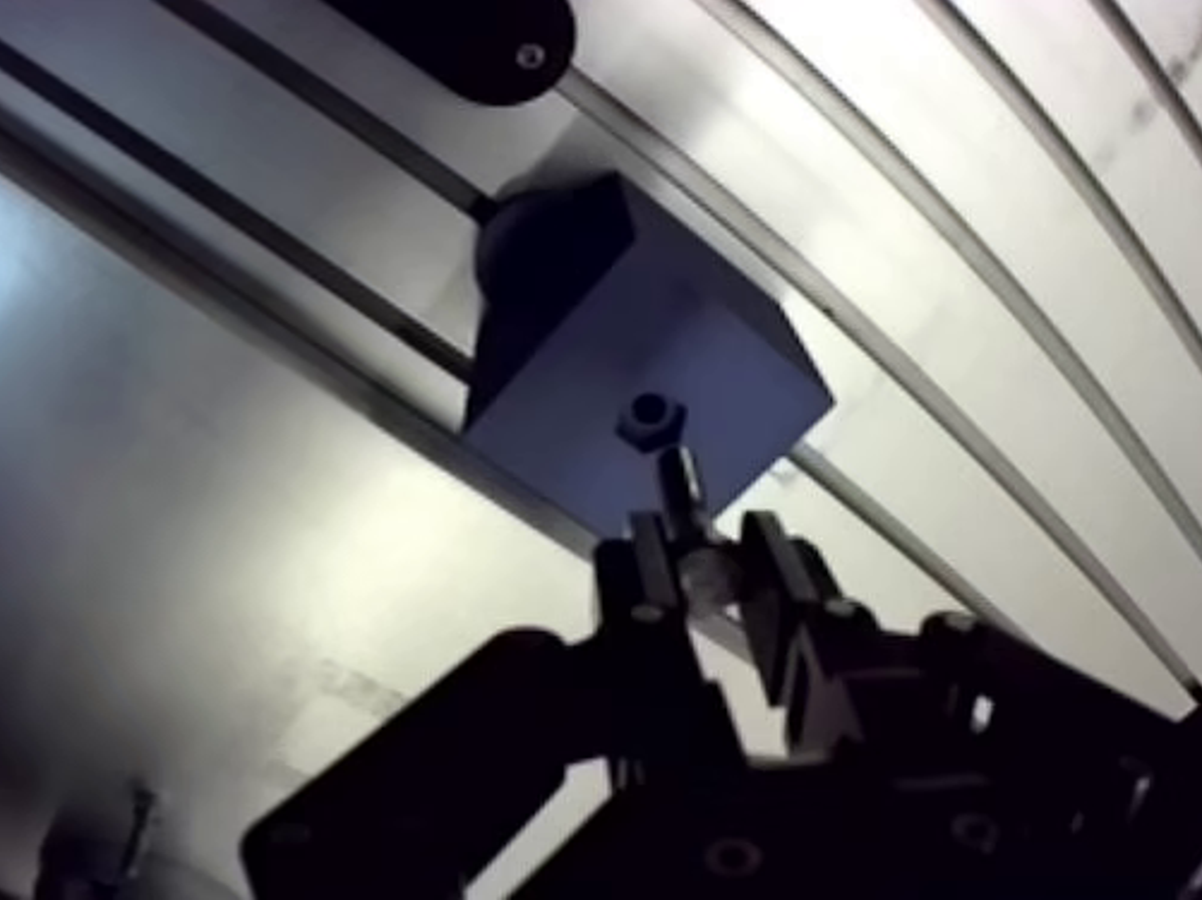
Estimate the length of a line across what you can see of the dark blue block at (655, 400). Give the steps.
Physical size ≈ 10.8 cm
Opposite edges: (481, 255), (752, 481)
Size in pixels = √((752 - 481)² + (481 - 255)²) = 353 px
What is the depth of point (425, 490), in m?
0.33
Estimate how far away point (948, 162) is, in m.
0.27
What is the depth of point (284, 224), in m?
0.29
